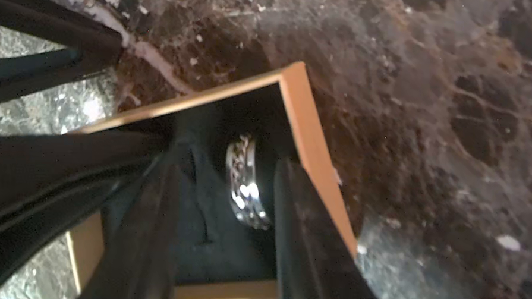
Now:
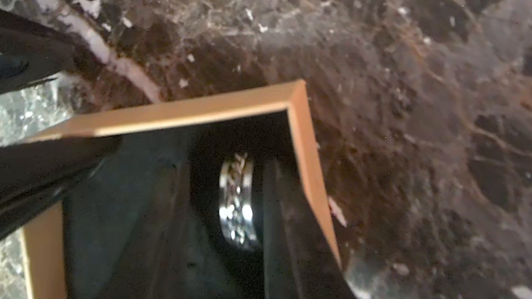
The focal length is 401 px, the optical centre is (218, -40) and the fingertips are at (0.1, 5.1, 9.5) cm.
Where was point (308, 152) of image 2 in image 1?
[303, 123]
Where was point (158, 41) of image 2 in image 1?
[170, 25]
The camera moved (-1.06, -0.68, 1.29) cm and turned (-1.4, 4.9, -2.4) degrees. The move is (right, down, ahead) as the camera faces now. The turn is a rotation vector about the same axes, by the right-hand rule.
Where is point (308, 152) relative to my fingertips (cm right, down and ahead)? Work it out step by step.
Match in image 1: (303, 123)
Lens distortion: small
With the camera's turn undone = (303, 123) rotated by (1.4, -4.9, 2.4) degrees = (261, 112)
Parallax in x = 261 - 308 = -47 px
Pixels from centre = 261 - 218 = 43 px
Depth = (focal length * move right - pixels from centre * move ahead) / parallax = (401 * (-1.06) - 43 * 1.29) / (-47) = (-425.06 - 55.47) / (-47) = -480.53 / (-47) = 10.2 cm
Right of the camera: about 2.3 cm
Down from the camera: about 4.6 cm
Offset = (right, down, depth) - fingertips = (2.3, 4.6, 10.2) - (0.1, 5.1, 9.5) = (2.2, -0.5, 0.7) cm
Between the fingers? maybe
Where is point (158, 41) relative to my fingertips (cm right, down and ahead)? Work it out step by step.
Match in image 1: (170, 25)
Lens distortion: small
With the camera's turn undone = (170, 25) rotated by (1.4, -4.9, 2.4) degrees = (132, 13)
Parallax in y = 13 - 41 = -28 px
Pixels from centre = 13 - (-40) = 53 px
Depth = (focal length * move down - pixels from centre * move ahead) / parallax = (401 * (-0.68) - 53 * 1.29) / (-28) = (-272.68 - 68.37) / (-28) = -341.05 / (-28) = 12.2 cm
Right of the camera: about -1.8 cm
Down from the camera: about 2.3 cm
Offset = (right, down, depth) - fingertips = (-1.8, 2.3, 12.2) - (0.1, 5.1, 9.5) = (-1.9, -2.8, 2.7) cm
Between the fingers? no
